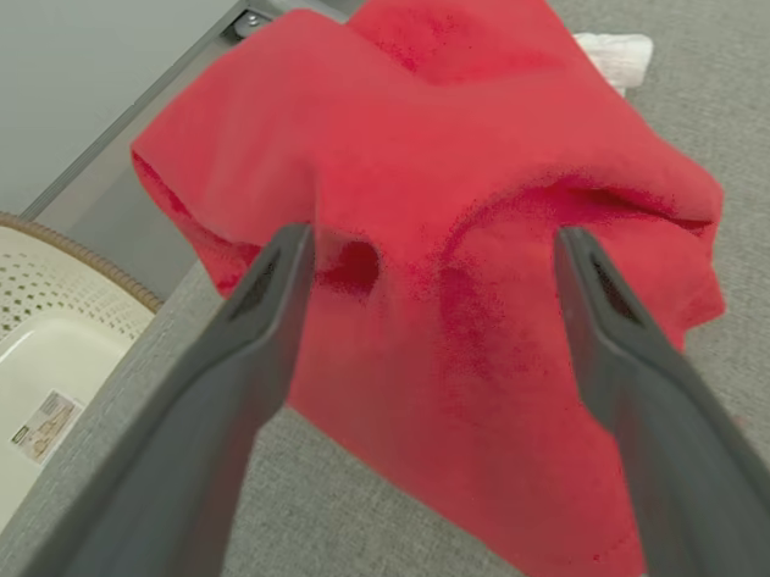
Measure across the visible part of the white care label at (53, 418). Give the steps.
Physical size: about 6.2 cm
Edge pixels: (25, 453), (70, 399)
Size in the image = sqrt((70 - 25)^2 + (453 - 399)^2) = 70 px
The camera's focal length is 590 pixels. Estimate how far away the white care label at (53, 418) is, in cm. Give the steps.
Distance from the camera = focal length * physical size / size in the image = 590 * 6.2 / 70 = 52.3 cm
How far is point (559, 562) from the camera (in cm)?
14.1
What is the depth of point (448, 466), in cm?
13.7
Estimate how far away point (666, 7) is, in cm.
30.5
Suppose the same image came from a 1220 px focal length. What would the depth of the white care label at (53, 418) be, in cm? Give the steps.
Distance from the camera = focal length * physical size / size in the image = 1220 * 6.2 / 70 = 108.1 cm
